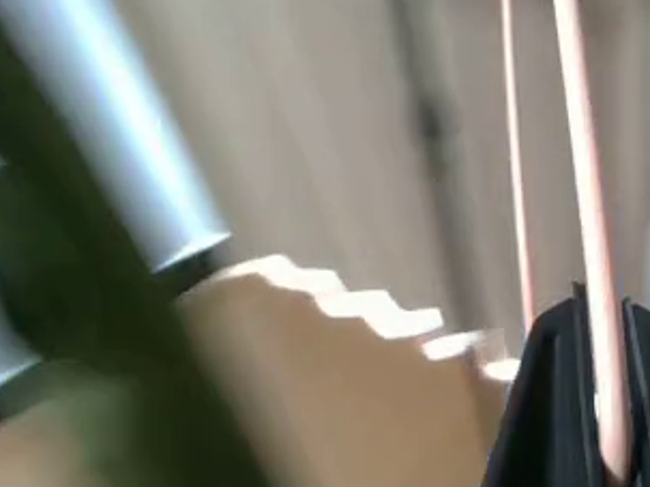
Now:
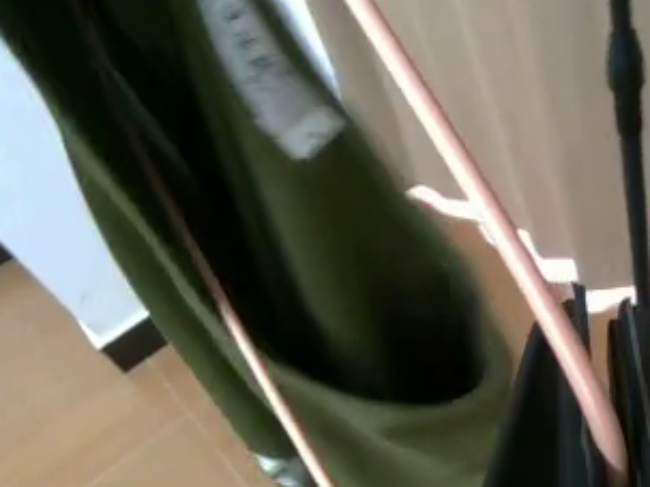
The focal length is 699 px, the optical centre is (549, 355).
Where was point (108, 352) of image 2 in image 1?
out of view
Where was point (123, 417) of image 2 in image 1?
out of view
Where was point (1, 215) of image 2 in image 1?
out of view
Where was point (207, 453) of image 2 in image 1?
out of view
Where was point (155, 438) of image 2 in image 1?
out of view
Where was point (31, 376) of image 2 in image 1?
out of view
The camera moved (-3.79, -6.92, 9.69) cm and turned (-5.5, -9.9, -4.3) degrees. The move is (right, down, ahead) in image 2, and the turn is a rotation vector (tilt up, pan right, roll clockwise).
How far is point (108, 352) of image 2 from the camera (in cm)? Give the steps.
Same point in image 1: out of view, so can't triangulate
Estimated depth: about 168.5 cm
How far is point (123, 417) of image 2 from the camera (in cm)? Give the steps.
Same point in image 1: out of view, so can't triangulate
Estimated depth: about 161.2 cm
